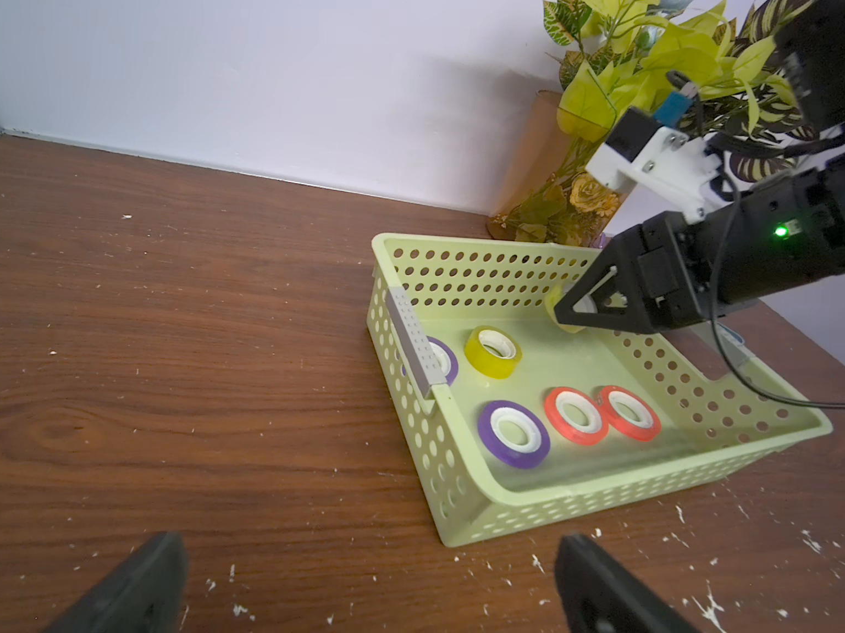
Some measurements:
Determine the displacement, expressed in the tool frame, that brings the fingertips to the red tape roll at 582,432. 17.3 cm to the right, then 12.0 cm down, then 17.5 cm forward
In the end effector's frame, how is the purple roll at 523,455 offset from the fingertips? 11.3 cm to the right, then 11.6 cm down, then 14.6 cm forward
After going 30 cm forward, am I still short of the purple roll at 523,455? no
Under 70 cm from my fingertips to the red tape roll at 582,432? yes
